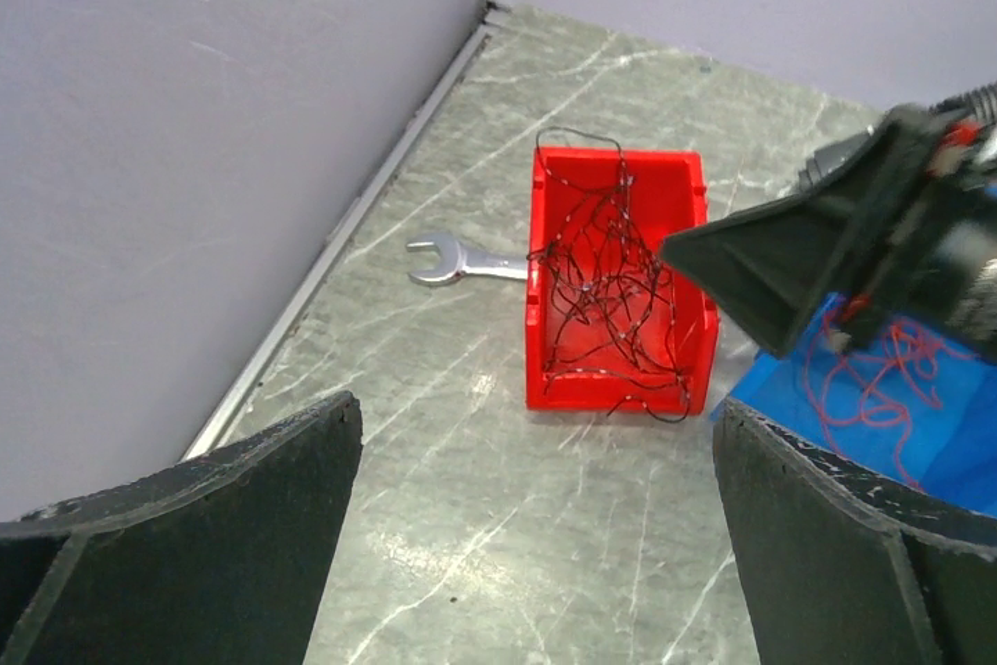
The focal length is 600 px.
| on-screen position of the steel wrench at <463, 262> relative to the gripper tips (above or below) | Above |
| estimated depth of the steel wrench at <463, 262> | 18.7 inches |
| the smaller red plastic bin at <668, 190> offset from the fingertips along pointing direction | 11.2 inches |
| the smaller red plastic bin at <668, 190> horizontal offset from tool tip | Right by 3.2 inches |
